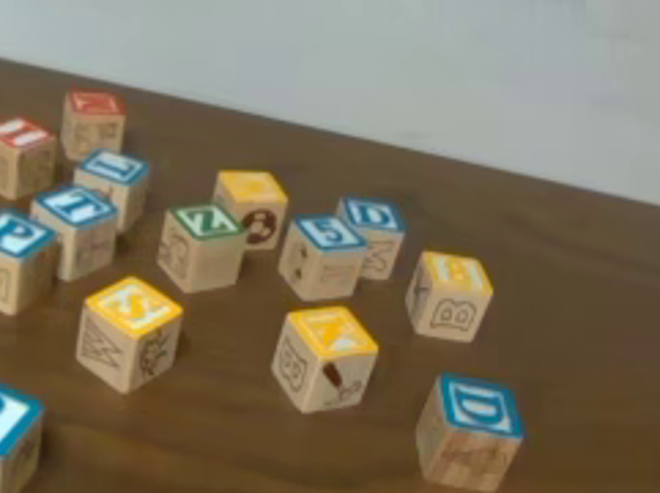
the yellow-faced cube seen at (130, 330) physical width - 4.3 centimetres
